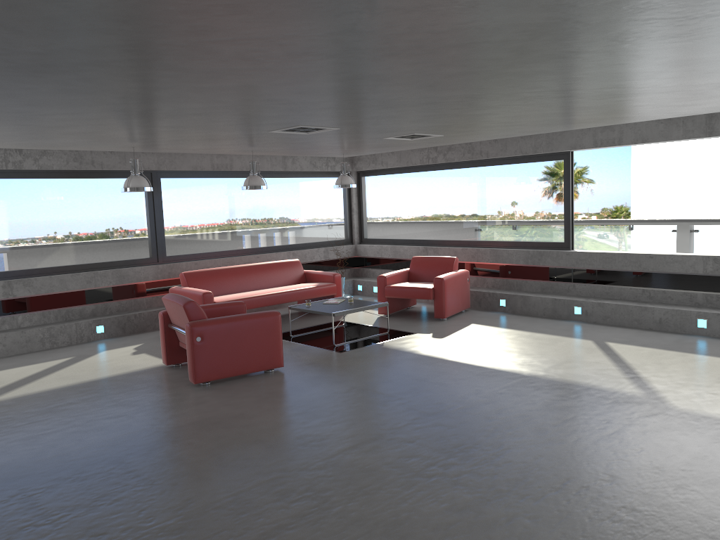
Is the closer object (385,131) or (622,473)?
(622,473)

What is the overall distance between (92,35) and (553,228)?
810 centimetres

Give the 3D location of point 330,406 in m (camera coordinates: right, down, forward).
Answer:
(-0.27, 1.24, 5.64)

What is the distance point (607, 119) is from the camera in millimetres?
7073

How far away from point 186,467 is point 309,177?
8.26 metres

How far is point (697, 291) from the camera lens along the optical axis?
814 cm

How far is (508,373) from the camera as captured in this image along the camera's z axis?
645cm

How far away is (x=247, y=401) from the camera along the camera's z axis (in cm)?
588

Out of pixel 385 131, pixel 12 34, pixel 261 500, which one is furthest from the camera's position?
pixel 385 131

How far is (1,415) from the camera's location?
576 centimetres

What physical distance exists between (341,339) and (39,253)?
4.49 metres

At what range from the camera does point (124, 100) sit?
4582 millimetres

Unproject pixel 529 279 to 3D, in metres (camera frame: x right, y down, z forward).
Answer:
(2.71, 0.15, 9.94)

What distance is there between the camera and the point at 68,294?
9.02 metres

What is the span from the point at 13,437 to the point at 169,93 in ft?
10.3

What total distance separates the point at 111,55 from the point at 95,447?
3091 mm

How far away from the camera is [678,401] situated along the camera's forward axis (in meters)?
5.41

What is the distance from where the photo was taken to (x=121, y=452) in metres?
4.76

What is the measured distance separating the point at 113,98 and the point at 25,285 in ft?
17.1

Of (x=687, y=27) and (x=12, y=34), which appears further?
(x=687, y=27)

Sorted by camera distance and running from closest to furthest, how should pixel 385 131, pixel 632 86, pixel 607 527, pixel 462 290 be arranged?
pixel 607 527
pixel 632 86
pixel 385 131
pixel 462 290

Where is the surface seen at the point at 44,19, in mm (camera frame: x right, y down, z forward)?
(-1323, -1052, 2616)

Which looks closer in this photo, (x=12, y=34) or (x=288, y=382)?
(x=12, y=34)
